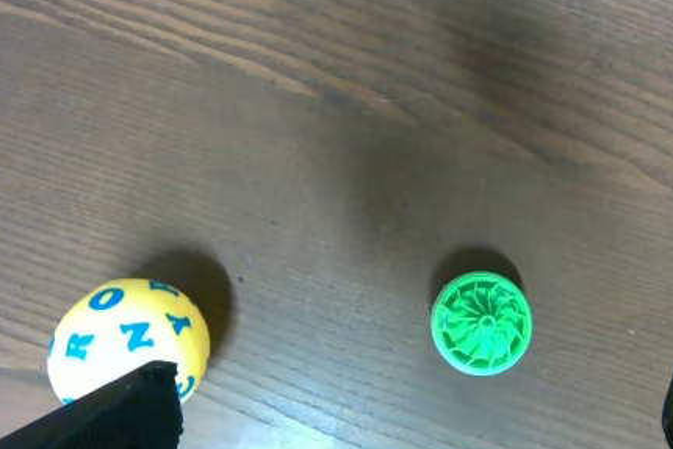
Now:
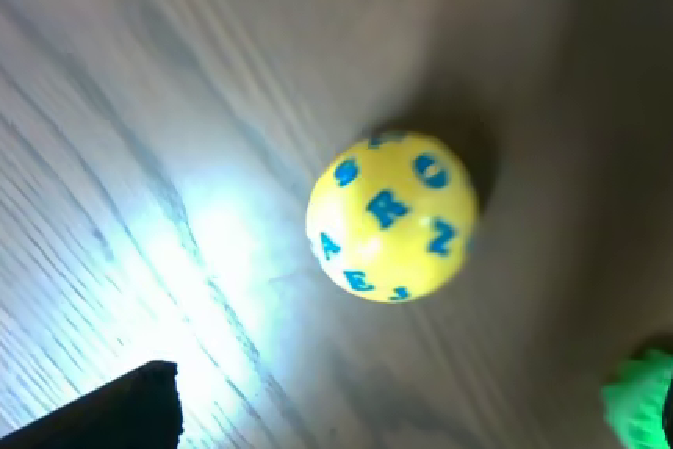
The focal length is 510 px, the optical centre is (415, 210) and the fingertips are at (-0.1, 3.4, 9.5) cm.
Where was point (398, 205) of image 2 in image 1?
[84, 337]
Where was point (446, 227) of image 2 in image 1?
[136, 325]
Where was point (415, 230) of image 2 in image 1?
[105, 344]
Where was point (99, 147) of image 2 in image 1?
out of view
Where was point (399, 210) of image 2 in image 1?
[87, 340]
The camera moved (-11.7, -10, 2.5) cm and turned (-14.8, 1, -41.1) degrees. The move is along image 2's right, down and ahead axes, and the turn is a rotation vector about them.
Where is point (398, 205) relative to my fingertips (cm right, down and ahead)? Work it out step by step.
In image 1: (84, 337)
Lens distortion: small
With the camera's turn undone = (84, 337) rotated by (14.8, -1, 41.1) degrees = (106, -46)
Disparity in x = 106 − 398 = -292 px
Pixels from centre = 106 − 415 = -309 px
Depth = (focal length × move right − pixels from centre × move ahead) ÷ disparity = (510 × (-11.7) − (-309) × 2.5) ÷ (-292) = (-5967 − (-772.5)) ÷ (-292) = -5194.5 ÷ (-292) = 17.8 cm
Right of the camera = (x − centre x) × depth ÷ focal length = (398 − 415) × 17.8 ÷ 510 = -0.6 cm
Down from the camera = (y − centre y) × depth ÷ focal length = (205 − 210) × 17.8 ÷ 510 = -0.2 cm
Offset = (right, down, depth) − fingertips = (-0.6, -0.2, 17.8) − (-0.1, 3.4, 9.5) = (-0.5, -3.6, 8.3) cm
If I closed now, would that point be between the fingertips? no
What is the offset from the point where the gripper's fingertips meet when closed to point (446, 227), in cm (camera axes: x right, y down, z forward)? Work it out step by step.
In image 1: (136, 325)
Lens distortion: small
With the camera's turn undone = (136, 325) rotated by (14.8, -1, 41.1) degrees = (157, -18)
Disparity in x = 157 − 446 = -289 px
Pixels from centre = 157 − 415 = -258 px
Depth = (focal length × move right − pixels from centre × move ahead) ÷ disparity = (510 × (-11.7) − (-258) × 2.5) ÷ (-289) = (-5967 − (-645)) ÷ (-289) = -5322 ÷ (-289) = 18.4 cm
Right of the camera = (x − centre x) × depth ÷ focal length = (446 − 415) × 18.4 ÷ 510 = 1.1 cm
Down from the camera = (y − centre y) × depth ÷ focal length = (227 − 210) × 18.4 ÷ 510 = 0.6 cm
Offset = (right, down, depth) − fingertips = (1.1, 0.6, 18.4) − (-0.1, 3.4, 9.5) = (1.2, -2.8, 8.9) cm
If I closed now, would that point be between the fingertips? no
